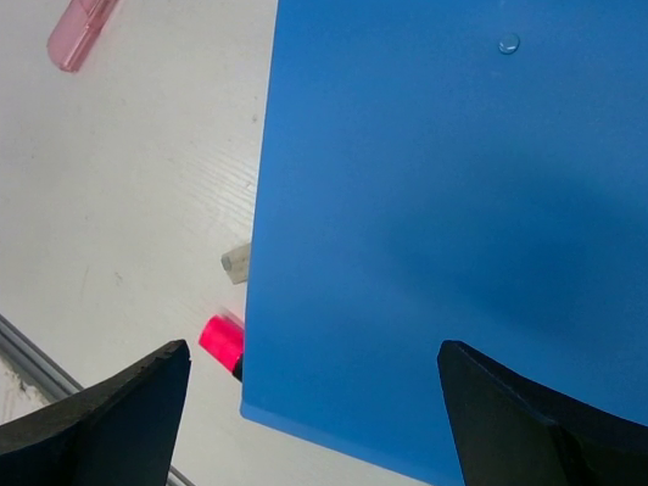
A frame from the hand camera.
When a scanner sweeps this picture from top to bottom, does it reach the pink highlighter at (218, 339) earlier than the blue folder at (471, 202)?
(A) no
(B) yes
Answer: (A) no
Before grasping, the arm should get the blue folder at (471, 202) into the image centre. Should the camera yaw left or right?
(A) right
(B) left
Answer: (A) right
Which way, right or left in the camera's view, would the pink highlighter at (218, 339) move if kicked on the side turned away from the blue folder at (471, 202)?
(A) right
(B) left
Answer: (A) right
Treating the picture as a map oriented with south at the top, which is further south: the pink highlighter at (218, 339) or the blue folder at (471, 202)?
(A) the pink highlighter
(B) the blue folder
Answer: (B) the blue folder
